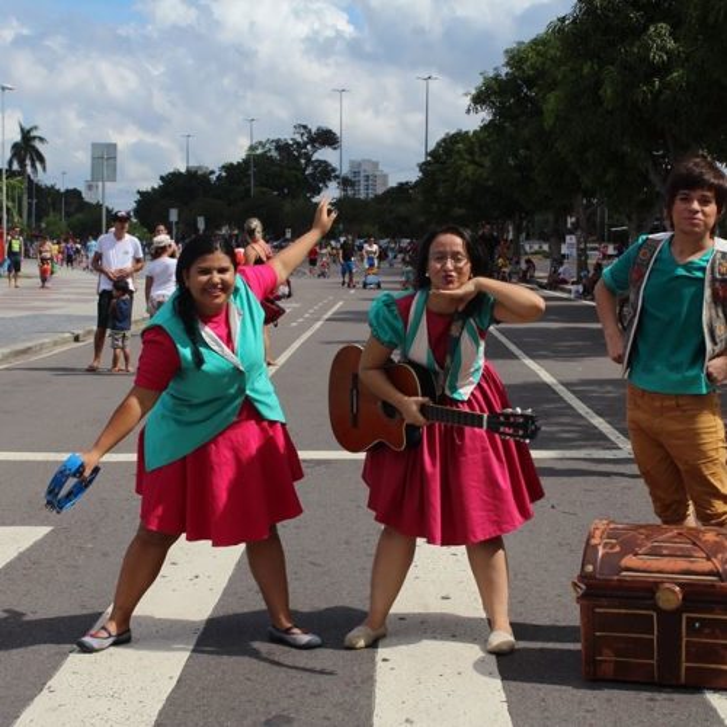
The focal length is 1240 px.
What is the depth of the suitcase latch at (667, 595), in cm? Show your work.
Endpoints: (654, 597), (682, 597)
True span ≈ 9.1 cm
Span in pixels = 682 - 654 = 28 px
Depth = focal length * true span / span in pixels = 1240 * 9.1 / 28 = 403.0 cm
